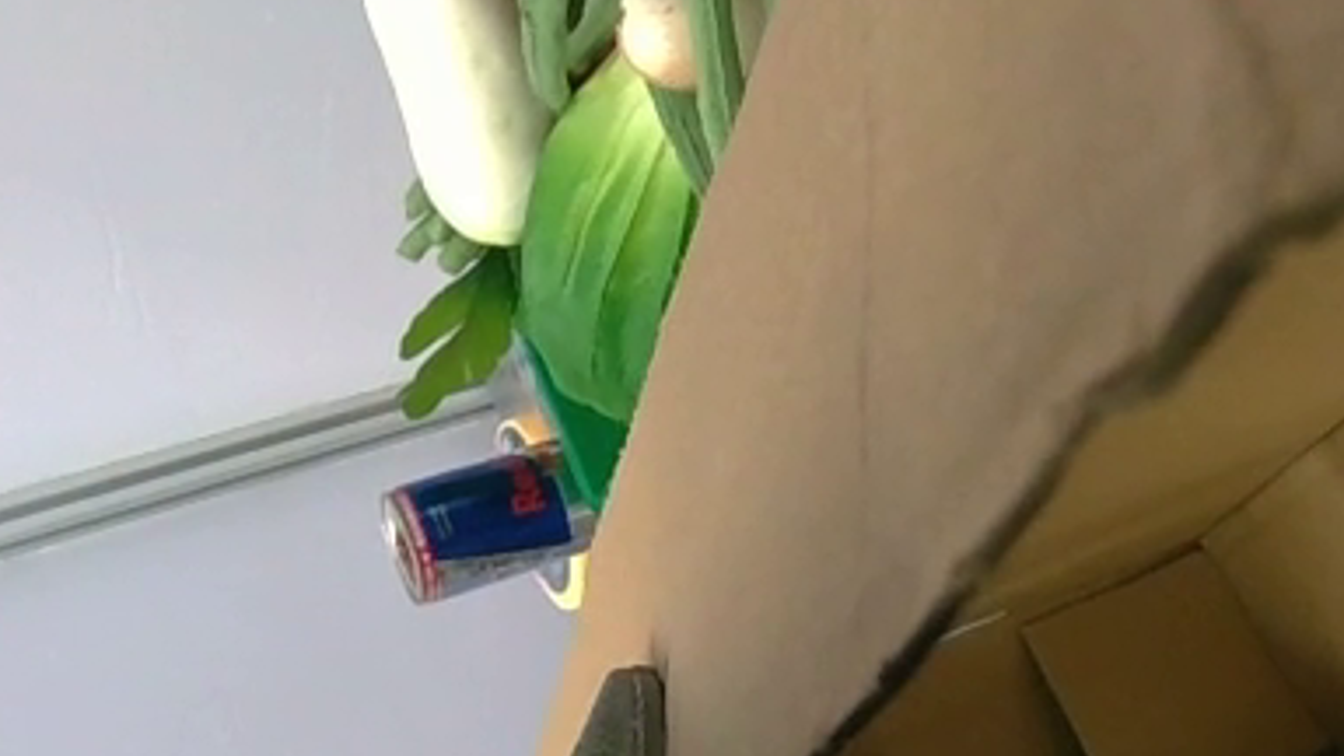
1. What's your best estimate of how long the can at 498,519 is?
The real-world length of the can at 498,519 comes to approximately 0.081 m.
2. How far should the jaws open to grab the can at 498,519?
Side to side, the width of the can at 498,519 is about 0.049 m.
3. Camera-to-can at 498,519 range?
From the viewpoint of this photo, the can at 498,519 is 0.579 m away.
